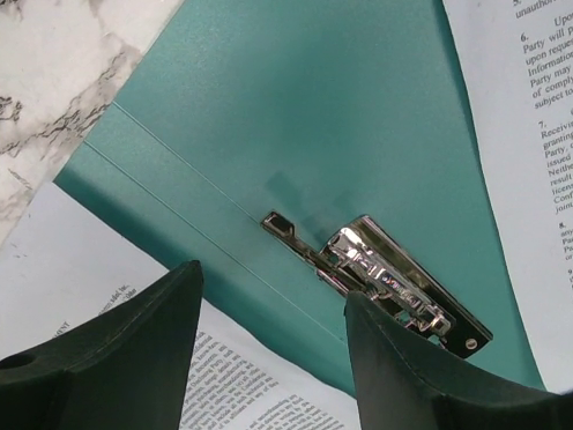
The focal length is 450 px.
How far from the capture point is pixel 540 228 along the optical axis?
200 millimetres

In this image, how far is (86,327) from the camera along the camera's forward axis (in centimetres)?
9.6

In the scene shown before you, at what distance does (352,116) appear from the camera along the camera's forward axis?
0.182m

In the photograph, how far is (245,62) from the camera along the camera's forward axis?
175 millimetres

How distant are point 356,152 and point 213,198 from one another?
0.207ft

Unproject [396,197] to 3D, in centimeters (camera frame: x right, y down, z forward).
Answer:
(4.7, -0.8, 19.5)

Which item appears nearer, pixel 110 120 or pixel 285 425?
pixel 110 120

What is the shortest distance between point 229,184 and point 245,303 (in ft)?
0.196

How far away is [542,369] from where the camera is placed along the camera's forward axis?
0.230 metres

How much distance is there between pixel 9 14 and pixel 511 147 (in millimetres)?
199

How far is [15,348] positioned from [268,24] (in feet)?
0.641

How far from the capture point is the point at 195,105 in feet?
0.590

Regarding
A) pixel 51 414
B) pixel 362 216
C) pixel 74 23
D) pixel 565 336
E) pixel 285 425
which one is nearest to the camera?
pixel 51 414

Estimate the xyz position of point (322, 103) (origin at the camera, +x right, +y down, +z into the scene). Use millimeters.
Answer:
(14, -44, 180)

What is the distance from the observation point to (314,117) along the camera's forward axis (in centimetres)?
18.2

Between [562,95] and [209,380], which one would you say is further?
[209,380]

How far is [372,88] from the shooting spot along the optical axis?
178 millimetres

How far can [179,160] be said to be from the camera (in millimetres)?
188

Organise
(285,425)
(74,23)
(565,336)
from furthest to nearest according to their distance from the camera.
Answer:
1. (285,425)
2. (565,336)
3. (74,23)

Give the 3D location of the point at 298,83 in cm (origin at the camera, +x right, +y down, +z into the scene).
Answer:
(0.5, -5.0, 17.7)

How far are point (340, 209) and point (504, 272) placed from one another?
0.278 feet

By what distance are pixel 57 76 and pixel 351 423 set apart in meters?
0.221

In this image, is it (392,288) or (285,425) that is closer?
(392,288)
